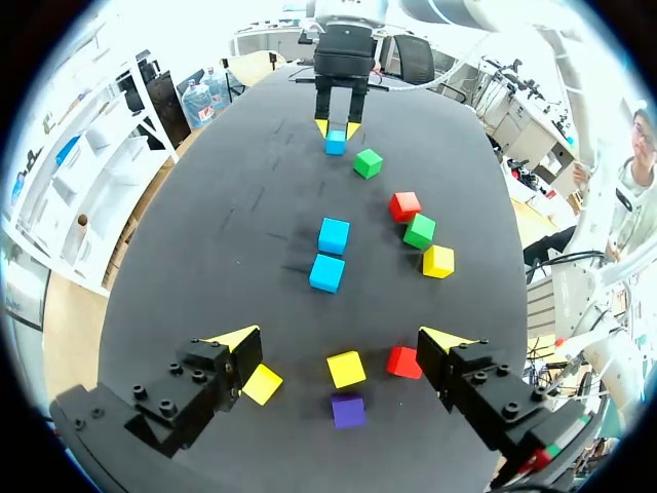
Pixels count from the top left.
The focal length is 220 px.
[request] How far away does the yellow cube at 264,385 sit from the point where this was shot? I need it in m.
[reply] 0.170 metres.
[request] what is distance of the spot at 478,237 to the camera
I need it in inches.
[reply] 11.7 inches.
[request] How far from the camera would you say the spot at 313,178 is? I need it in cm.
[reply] 31.0 centimetres.
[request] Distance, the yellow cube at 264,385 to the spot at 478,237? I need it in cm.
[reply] 35.8 centimetres.
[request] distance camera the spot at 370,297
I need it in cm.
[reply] 24.6 centimetres.
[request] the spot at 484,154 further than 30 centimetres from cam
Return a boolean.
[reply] True
